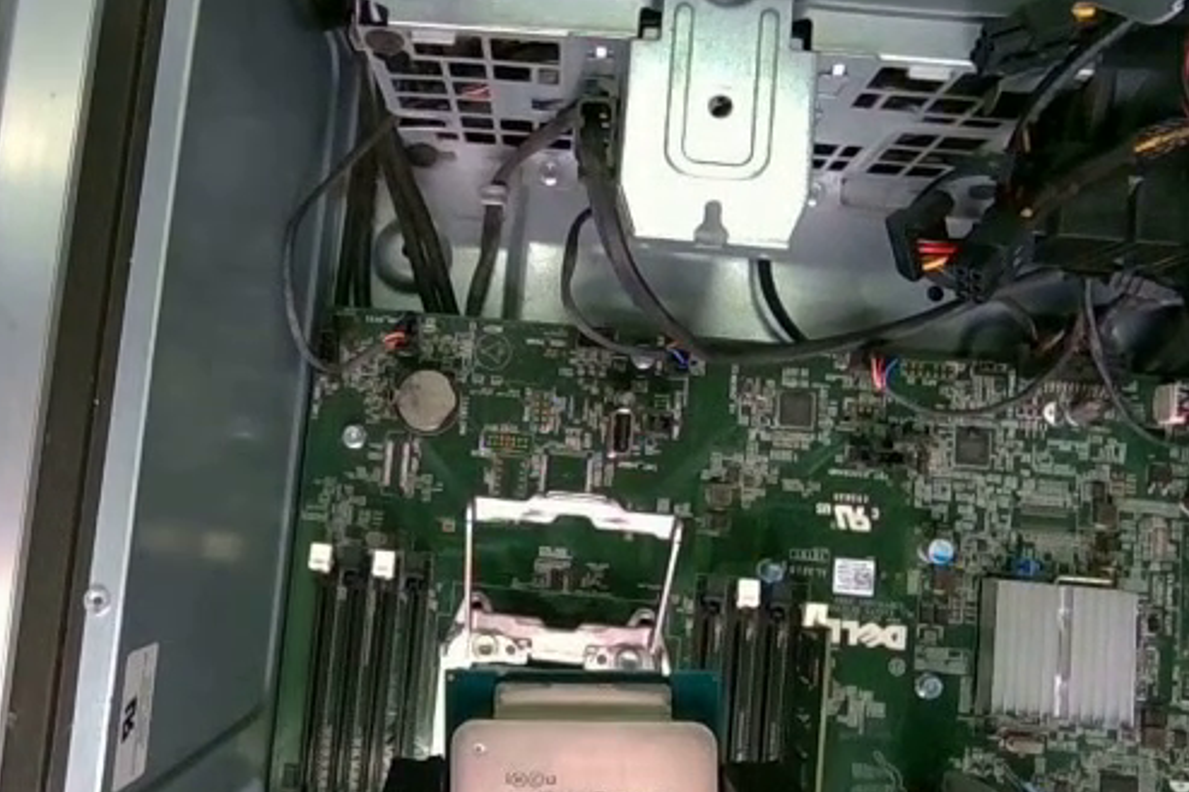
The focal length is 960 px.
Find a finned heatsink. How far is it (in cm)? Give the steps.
Position in the image: (1055, 651)
Endpoints: (981, 649), (1137, 659)
Apparent size = √((1137 - 981)² + (659 - 649)²) = 156 px
Actual size ≈ 4.8 cm
Depth = focal length × actual size / apparent size = 960 × 4.8 / 156 = 29.5 cm
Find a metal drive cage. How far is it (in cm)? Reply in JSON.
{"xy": [718, 37], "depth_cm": 24.4}
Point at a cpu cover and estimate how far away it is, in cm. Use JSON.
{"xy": [566, 509], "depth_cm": 31.7}
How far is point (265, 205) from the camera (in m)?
0.256
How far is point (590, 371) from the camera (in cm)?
32.1
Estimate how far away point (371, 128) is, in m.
0.334
